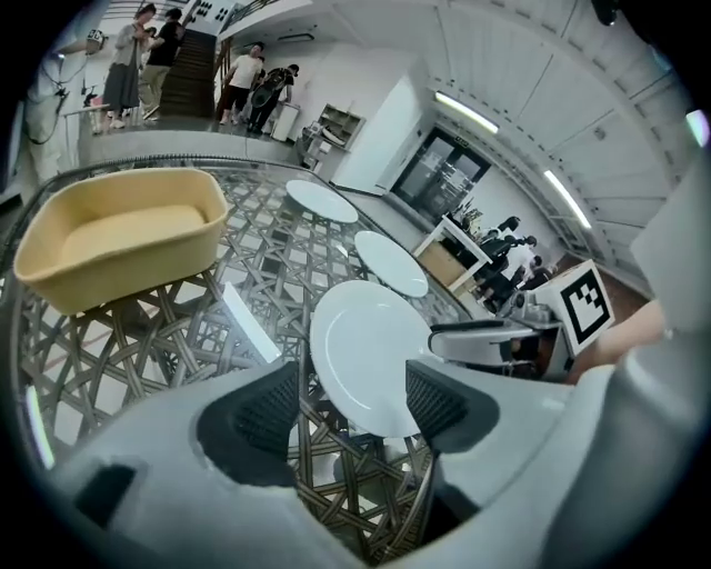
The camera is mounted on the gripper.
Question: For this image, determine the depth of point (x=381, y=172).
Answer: 356 cm

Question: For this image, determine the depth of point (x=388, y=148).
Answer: 297 cm

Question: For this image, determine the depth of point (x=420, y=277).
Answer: 30 cm

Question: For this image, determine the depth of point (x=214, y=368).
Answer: 9 cm

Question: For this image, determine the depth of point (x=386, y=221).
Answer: 304 cm

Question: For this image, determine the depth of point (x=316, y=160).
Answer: 238 cm

